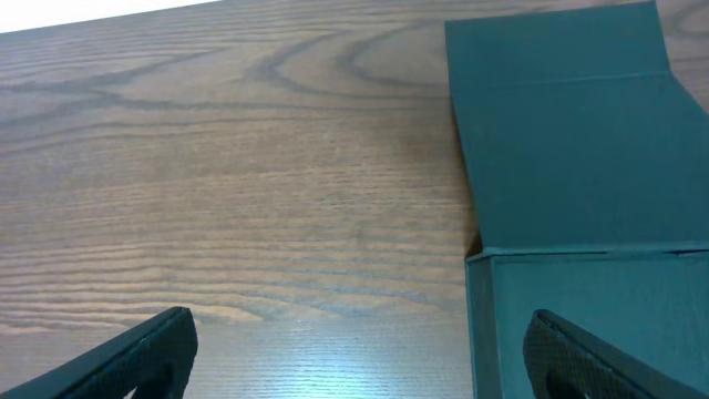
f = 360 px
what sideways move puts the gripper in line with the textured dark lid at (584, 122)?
For the textured dark lid at (584, 122): 0.200m to the right.

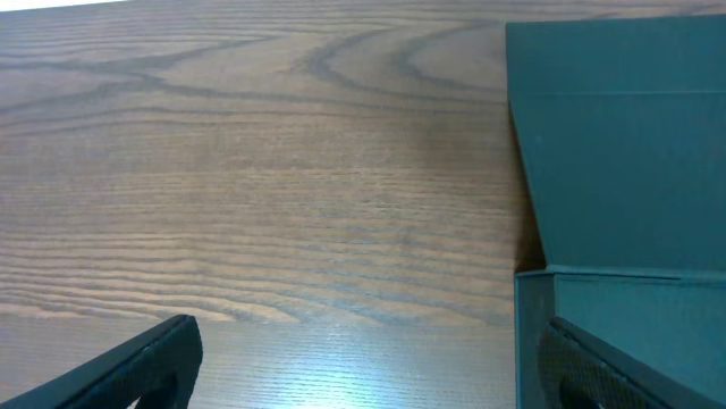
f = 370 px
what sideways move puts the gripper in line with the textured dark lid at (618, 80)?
For the textured dark lid at (618, 80): 0.234m to the right.

